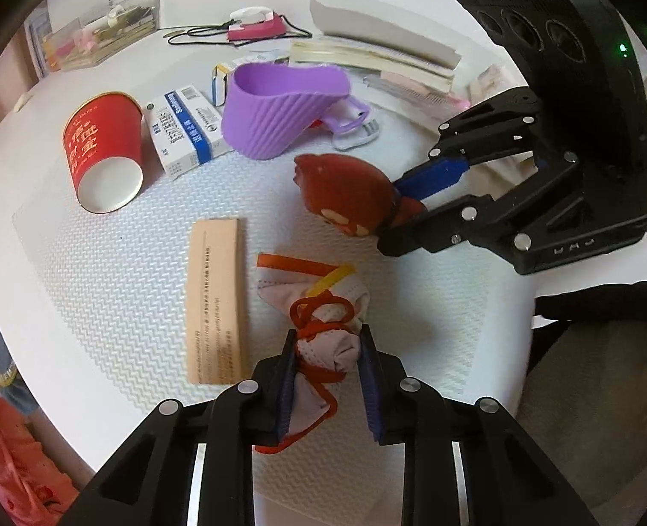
- As seen in the photo, which lies farther from the camera: point x=233, y=339 or point x=316, y=71?
- point x=316, y=71
- When you look at this picture and think about how far things are from the camera, which would you say is nearer, point x=459, y=93 or point x=294, y=110?
- point x=294, y=110
- What's the depth to point x=132, y=193?
- 0.143 metres
- i need the depth for point x=438, y=97
- 0.237 metres
- What is the depth value of point x=110, y=185?
- 0.123 metres
